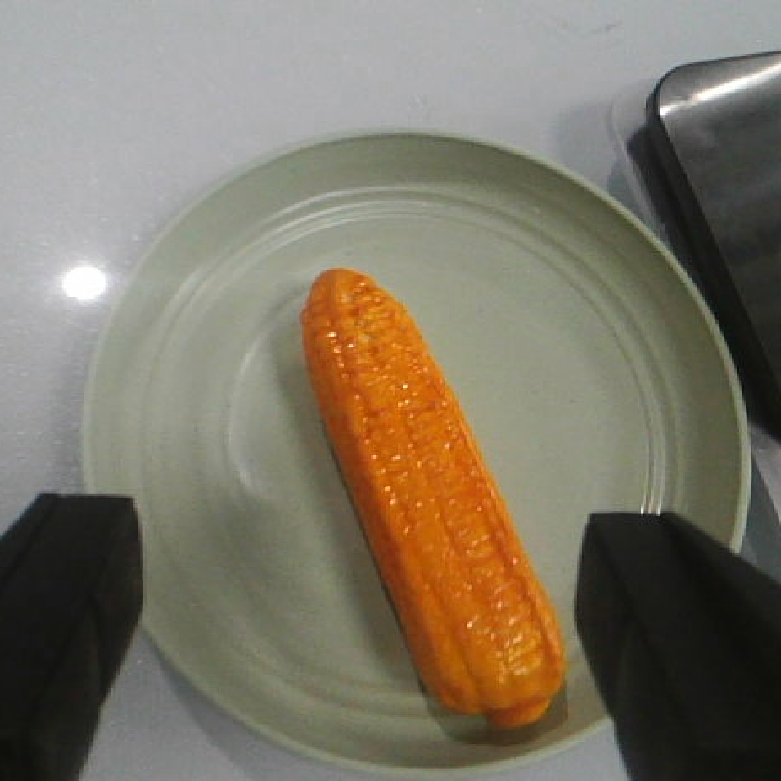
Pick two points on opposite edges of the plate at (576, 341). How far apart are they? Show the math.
Actual span ≈ 19.7 cm
Opposite edges: (216, 703), (597, 191)
Apparent span = √((597 - 216)² + (703 - 191)²) = 638 px
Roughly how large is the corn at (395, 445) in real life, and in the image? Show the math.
Actual span ≈ 13.6 cm
Opposite edges: (319, 278), (523, 724)
Apparent span = √((523 - 319)² + (724 - 278)²) = 490 px
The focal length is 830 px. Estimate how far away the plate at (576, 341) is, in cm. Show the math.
Depth = focal length · actual span / apparent span = 830 · 19.7 / 638 = 25.6 cm
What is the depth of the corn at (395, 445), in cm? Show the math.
Depth = focal length · actual span / apparent span = 830 · 13.6 / 490 = 23.0 cm
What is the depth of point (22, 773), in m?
0.070
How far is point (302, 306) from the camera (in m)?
0.278
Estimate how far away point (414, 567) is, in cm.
21.7
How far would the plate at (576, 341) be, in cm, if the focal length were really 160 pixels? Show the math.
Depth = focal length · actual span / apparent span = 160 · 19.7 / 638 = 4.9 cm
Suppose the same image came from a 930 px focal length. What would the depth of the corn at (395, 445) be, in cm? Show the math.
Depth = focal length · actual span / apparent span = 930 · 13.6 / 490 = 25.8 cm
